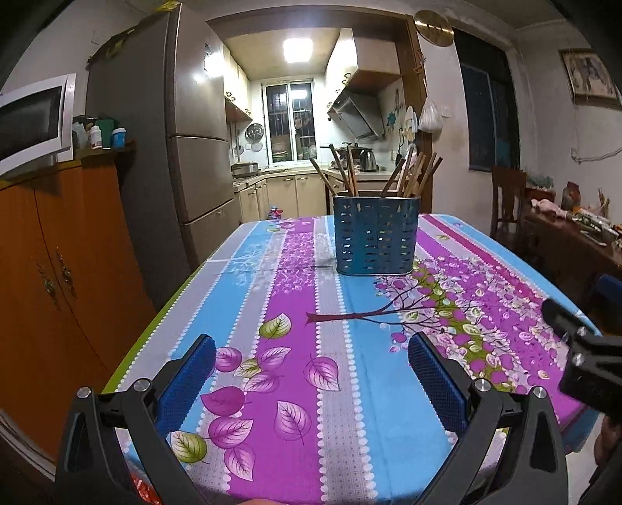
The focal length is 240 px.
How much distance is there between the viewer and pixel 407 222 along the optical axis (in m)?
0.374

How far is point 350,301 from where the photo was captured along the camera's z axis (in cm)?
35.9

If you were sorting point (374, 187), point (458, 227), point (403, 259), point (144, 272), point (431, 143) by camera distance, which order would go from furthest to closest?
point (374, 187) > point (431, 143) > point (144, 272) > point (458, 227) > point (403, 259)

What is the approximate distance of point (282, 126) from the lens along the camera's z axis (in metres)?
3.213

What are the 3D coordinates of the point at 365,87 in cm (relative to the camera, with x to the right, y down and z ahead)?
(52.7, -169.6, 179.3)

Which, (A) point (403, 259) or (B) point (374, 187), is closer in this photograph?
(A) point (403, 259)

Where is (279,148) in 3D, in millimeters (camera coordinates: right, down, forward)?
(-474, -1775, 3350)

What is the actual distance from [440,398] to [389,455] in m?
0.132

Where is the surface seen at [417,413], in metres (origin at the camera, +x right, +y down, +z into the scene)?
(0.102, 0.141, 0.178)

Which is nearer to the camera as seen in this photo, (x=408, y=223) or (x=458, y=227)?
(x=408, y=223)

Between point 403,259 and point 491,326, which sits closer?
point 491,326

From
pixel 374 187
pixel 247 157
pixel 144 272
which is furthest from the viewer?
pixel 247 157

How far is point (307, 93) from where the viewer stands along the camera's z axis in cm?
300.8

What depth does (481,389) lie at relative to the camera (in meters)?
0.058

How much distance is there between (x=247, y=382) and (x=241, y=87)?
10.704ft

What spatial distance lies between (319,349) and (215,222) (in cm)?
95.6

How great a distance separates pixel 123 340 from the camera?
2.170ft

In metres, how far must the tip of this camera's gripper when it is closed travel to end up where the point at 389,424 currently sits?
0.139

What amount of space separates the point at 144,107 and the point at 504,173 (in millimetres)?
2406

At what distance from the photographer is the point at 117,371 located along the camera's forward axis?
0.224 m

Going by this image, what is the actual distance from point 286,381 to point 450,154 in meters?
1.784

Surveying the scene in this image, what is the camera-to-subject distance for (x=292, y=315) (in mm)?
339

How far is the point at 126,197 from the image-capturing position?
0.781m

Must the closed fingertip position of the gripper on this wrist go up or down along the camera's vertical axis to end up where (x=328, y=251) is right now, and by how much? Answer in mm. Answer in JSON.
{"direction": "up", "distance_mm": 63}

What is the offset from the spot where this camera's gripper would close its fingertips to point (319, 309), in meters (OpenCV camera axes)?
(0.014, 0.031, 0.216)

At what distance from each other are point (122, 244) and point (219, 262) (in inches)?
21.72

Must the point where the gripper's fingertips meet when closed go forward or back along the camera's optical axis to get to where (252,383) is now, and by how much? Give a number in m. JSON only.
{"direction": "forward", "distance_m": 0.101}
